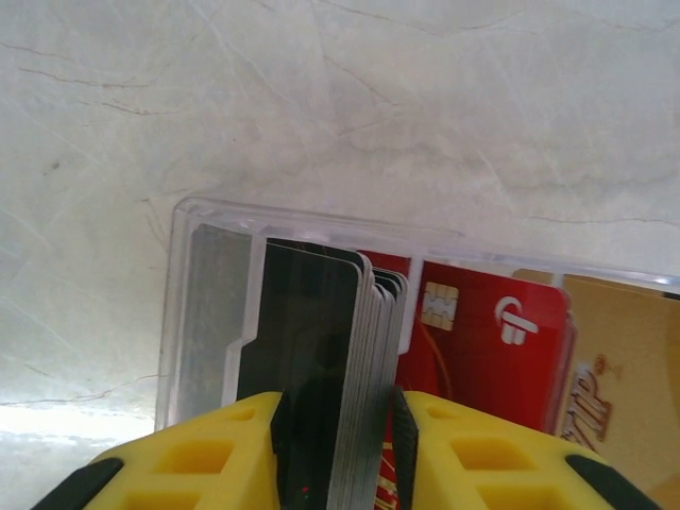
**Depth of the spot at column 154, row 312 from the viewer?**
Approximately 122 mm

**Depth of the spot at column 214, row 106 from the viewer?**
Approximately 118 mm

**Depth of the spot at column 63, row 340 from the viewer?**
Approximately 116 mm

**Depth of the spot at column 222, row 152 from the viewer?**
Approximately 121 mm

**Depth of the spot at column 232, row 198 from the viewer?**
Approximately 124 mm

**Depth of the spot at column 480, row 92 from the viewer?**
Approximately 144 mm

